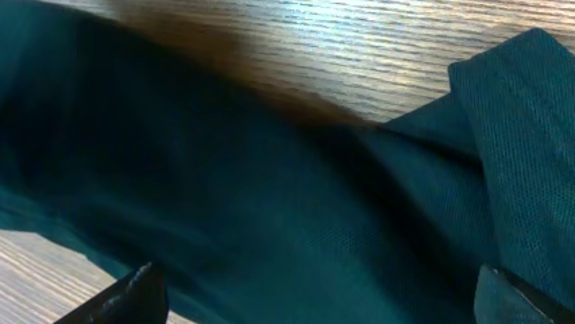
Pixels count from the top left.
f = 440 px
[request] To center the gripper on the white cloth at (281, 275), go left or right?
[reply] not in view
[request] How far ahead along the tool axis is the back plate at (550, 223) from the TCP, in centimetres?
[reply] back plate not found
[request] Find the cloth. Give the pixel, then the depth in centimetres.
[reply] (242, 180), 17.1 cm
